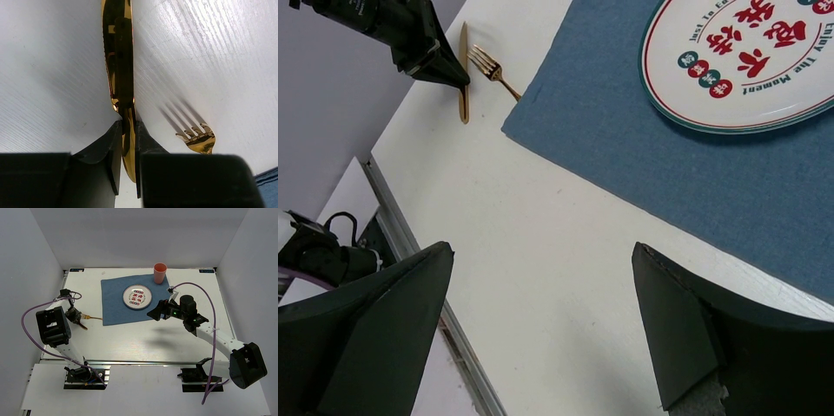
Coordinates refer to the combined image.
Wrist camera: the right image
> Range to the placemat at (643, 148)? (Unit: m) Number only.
0.330
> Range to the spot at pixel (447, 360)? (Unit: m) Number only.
0.401
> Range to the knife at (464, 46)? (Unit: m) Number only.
0.577
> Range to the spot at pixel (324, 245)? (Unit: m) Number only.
0.437
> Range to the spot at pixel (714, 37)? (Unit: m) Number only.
0.315
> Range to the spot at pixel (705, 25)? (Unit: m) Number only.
0.322
